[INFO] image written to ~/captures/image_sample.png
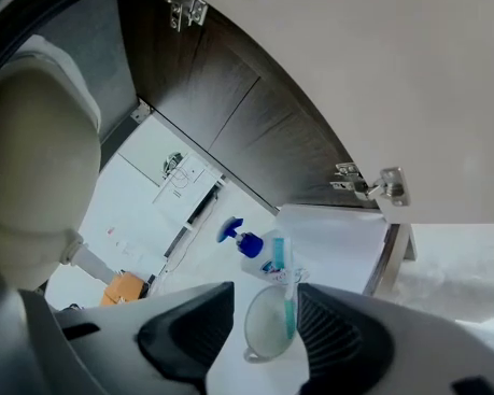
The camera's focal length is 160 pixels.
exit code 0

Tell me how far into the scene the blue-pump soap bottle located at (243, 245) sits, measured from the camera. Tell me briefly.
Estimated at 0.204 meters.
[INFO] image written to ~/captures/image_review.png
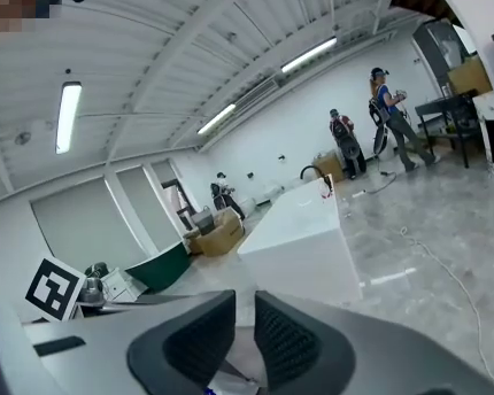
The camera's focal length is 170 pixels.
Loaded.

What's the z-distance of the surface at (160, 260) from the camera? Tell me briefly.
I'd say 2.649 meters.
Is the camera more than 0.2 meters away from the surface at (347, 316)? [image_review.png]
No
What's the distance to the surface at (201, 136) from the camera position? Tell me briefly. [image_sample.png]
About 0.414 meters.
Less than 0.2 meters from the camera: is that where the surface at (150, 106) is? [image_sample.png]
No
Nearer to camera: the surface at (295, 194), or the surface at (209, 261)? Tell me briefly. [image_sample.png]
The surface at (295, 194) is the nearer one.
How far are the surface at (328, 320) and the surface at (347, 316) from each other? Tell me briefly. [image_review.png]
Close to 0.010 meters.
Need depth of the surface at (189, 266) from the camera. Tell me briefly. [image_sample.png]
Maybe 1.736 meters.
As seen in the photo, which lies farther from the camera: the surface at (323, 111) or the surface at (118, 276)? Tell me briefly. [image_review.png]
The surface at (323, 111) is the farther one.
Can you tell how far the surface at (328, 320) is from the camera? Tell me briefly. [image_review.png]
Looks like 0.061 meters.
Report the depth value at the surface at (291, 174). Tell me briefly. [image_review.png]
I'd say 4.499 meters.
